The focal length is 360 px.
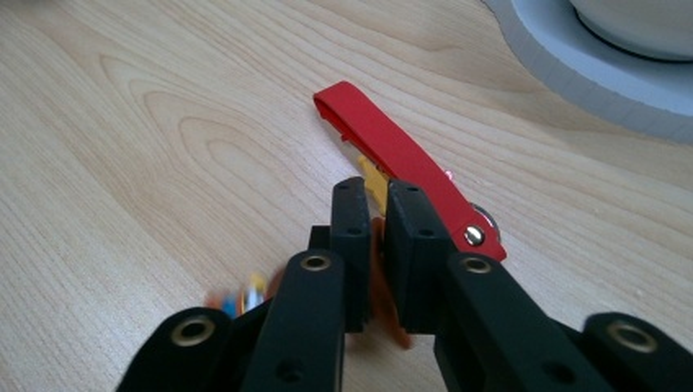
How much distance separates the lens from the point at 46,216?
0.15 meters

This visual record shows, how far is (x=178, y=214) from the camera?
5.81 inches

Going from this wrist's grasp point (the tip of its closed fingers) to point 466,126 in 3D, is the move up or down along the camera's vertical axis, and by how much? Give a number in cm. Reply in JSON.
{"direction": "up", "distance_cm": 3.9}

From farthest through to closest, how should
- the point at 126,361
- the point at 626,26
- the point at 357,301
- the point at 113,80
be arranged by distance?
the point at 113,80
the point at 626,26
the point at 126,361
the point at 357,301

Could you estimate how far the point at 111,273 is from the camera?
0.14 meters

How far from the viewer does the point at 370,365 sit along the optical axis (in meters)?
0.12

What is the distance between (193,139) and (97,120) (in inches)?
2.11

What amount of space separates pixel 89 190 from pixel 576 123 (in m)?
0.22

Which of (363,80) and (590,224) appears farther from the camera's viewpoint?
(363,80)

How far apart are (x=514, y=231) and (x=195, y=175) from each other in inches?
5.35

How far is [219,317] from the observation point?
0.198 ft

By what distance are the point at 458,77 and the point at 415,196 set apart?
0.373 ft

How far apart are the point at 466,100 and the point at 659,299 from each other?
110 millimetres

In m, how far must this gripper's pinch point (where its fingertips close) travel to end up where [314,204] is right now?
0.04

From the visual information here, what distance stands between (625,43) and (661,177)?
0.06m

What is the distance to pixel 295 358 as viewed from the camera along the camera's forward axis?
0.163 ft

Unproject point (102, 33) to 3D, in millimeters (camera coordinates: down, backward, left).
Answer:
(-96, -209, 144)

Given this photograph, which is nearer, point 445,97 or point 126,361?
point 126,361

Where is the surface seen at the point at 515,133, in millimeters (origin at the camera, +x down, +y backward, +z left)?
(-29, -163, -78)

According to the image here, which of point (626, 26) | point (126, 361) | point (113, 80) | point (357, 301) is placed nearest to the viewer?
point (357, 301)

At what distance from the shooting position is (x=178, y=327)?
0.06m

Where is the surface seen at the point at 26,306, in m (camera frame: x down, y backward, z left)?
(0.041, -0.131, 0.118)

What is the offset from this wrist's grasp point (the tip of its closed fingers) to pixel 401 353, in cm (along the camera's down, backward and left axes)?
(4.7, -0.7, -1.0)

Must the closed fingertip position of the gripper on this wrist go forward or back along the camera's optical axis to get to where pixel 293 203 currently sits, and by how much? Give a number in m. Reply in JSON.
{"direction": "forward", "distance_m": 0.036}

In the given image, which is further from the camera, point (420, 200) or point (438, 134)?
point (438, 134)

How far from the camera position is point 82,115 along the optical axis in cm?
17.7

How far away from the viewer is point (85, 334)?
0.411 feet
